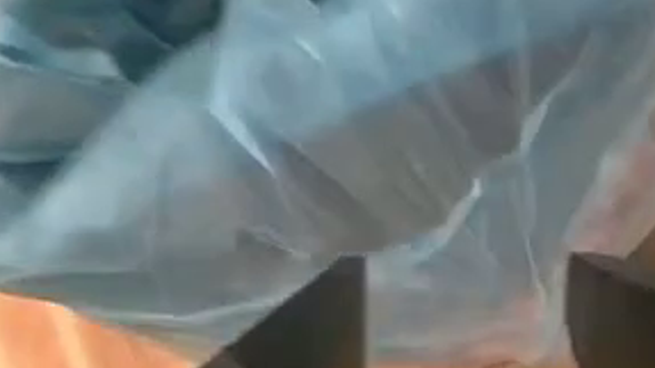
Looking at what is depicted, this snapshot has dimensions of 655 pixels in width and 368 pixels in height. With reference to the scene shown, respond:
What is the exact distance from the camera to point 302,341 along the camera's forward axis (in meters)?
0.079

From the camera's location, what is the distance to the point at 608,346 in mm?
84

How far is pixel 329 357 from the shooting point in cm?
8.2

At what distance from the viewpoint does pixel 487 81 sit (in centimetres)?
14.2

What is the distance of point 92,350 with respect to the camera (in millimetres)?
491

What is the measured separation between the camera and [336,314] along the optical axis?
87 millimetres

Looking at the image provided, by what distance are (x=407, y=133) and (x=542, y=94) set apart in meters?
0.028

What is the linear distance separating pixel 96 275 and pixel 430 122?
0.093 meters

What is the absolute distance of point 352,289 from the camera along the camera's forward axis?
0.095 meters

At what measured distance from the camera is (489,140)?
0.486 feet

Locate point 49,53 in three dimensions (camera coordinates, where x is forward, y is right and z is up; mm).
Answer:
(249, -91, 43)

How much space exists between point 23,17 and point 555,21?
0.610 ft

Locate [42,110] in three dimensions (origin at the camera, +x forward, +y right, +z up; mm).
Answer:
(236, -87, 23)

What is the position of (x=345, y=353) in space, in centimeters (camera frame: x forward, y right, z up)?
(8.8, 0.2, -2.0)

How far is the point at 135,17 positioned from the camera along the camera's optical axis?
28.7 centimetres
